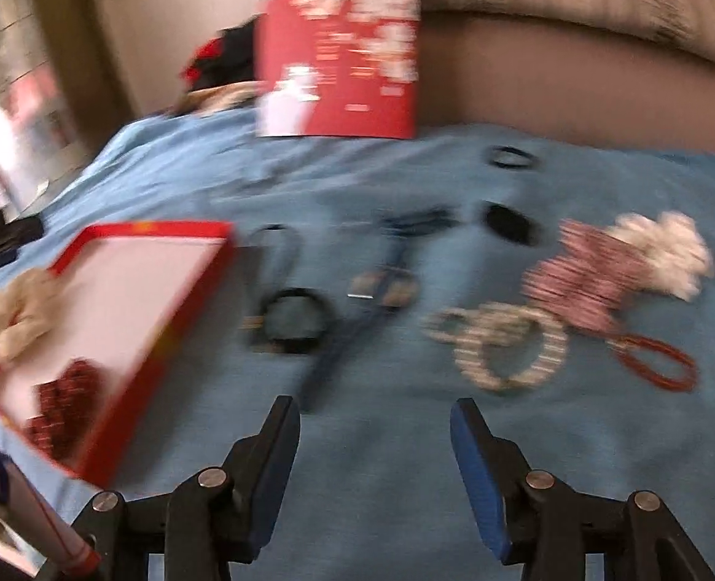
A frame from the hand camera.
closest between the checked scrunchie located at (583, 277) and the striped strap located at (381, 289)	checked scrunchie
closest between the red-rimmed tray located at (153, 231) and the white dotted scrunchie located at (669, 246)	white dotted scrunchie
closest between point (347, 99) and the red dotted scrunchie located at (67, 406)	red dotted scrunchie located at (67, 406)
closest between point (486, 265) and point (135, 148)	point (486, 265)
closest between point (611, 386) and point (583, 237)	point (611, 386)
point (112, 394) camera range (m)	0.248
